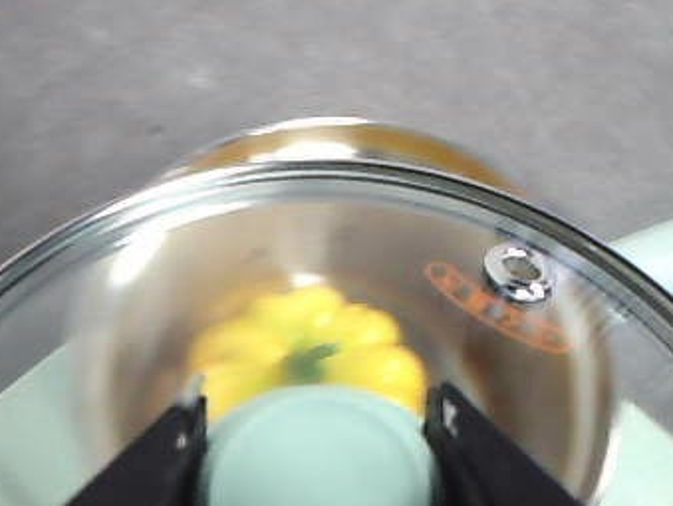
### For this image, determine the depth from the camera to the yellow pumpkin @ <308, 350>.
Around 16.3 cm.

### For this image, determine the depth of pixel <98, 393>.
Around 15.3 cm.

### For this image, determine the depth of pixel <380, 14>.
Around 50.9 cm.

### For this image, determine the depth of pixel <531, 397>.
Around 15.7 cm.

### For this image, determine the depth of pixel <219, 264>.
Around 16.8 cm.

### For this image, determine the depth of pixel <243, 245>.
Around 17.1 cm.

